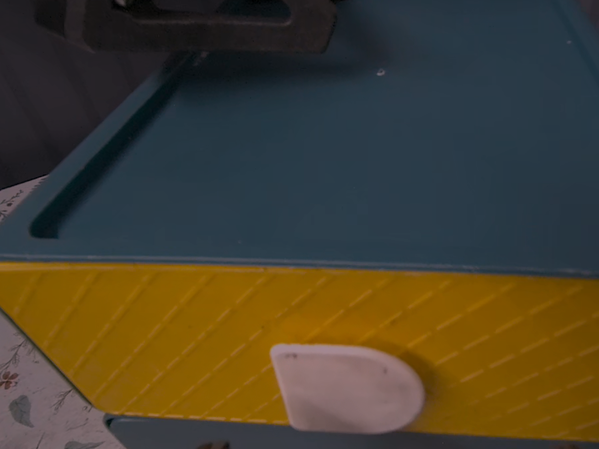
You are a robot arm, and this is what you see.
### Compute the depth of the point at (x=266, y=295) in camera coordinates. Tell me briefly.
11.1 cm or so.

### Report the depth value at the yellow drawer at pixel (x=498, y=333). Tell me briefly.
It's roughly 10.2 cm from the lens.

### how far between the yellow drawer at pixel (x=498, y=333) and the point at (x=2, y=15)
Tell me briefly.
Estimated: 59.5 cm.

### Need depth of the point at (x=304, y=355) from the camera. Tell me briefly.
Its depth is about 11.0 cm.

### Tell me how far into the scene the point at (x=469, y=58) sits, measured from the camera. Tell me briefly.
That's 16.2 cm.

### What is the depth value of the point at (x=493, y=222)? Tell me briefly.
10.2 cm from the camera.

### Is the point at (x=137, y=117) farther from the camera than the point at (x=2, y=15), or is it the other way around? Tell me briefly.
Farther: the point at (x=2, y=15)

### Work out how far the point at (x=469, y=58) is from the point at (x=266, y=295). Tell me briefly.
~11.6 cm

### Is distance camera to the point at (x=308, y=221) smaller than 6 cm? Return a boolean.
false

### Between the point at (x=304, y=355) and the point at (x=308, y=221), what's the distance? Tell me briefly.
Roughly 3.0 cm in a straight line.

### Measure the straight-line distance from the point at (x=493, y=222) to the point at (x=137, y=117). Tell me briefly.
Just about 12.0 cm.

